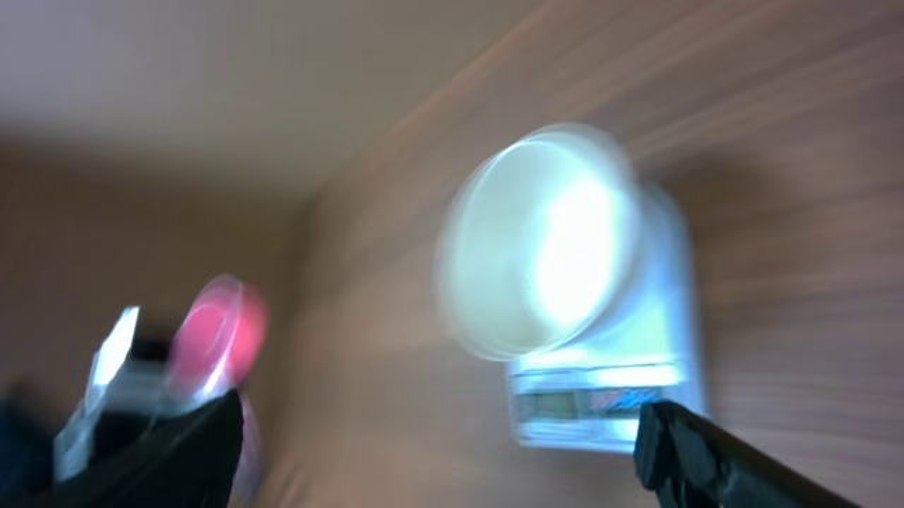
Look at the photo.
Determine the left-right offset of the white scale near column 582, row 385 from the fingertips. Just about 0.107 metres to the right.
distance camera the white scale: It's roughly 0.366 metres from the lens.
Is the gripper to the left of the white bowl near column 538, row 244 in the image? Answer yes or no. Yes
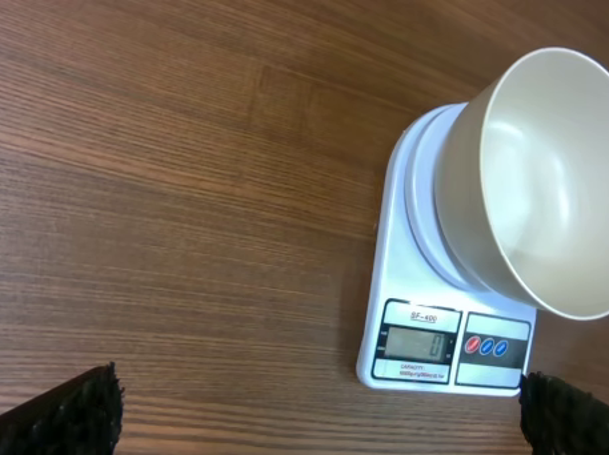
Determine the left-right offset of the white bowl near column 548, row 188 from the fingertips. Just about 0.169 metres to the right.
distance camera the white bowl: It's roughly 0.335 metres from the lens.
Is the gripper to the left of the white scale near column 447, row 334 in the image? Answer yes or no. Yes
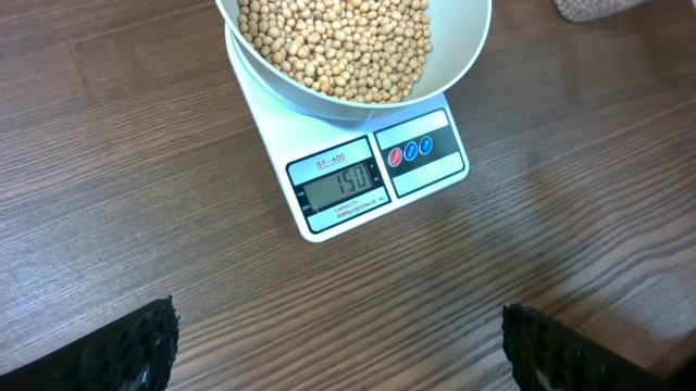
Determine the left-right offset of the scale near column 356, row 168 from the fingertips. Just about 0.006 metres to the right.
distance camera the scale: It's roughly 0.267 metres from the lens.
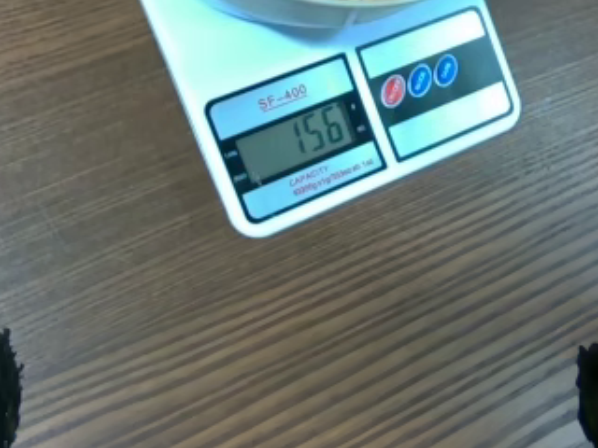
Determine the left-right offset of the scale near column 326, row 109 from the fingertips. Just about 0.006 metres to the right.
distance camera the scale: It's roughly 0.267 metres from the lens.
